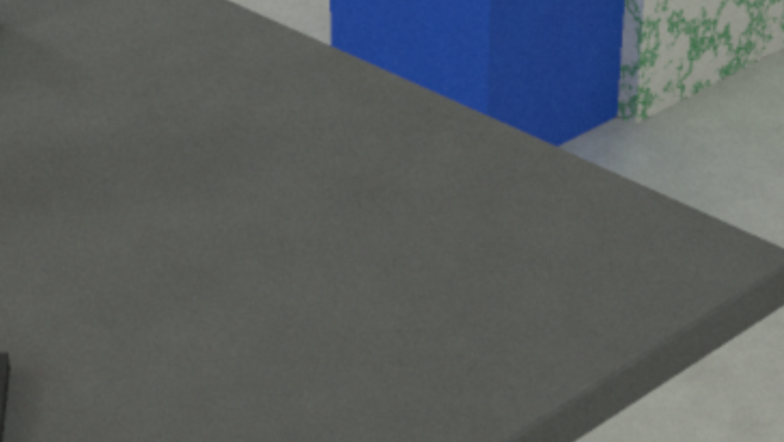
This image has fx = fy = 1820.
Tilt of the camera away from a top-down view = 59 degrees
